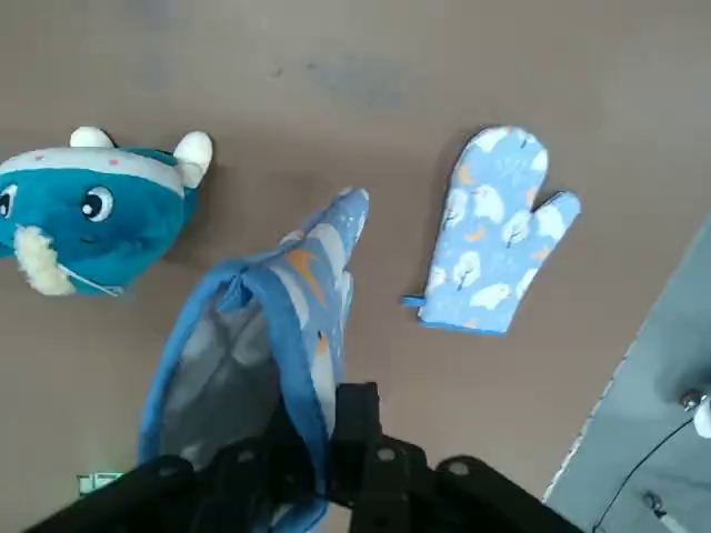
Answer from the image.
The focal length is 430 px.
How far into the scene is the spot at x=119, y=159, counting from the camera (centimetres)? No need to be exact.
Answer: About 32 cm
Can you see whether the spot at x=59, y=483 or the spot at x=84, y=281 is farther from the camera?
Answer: The spot at x=59, y=483
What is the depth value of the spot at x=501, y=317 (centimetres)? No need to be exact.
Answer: About 58 cm
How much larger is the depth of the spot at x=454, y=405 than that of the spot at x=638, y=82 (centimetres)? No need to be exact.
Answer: About 17 cm
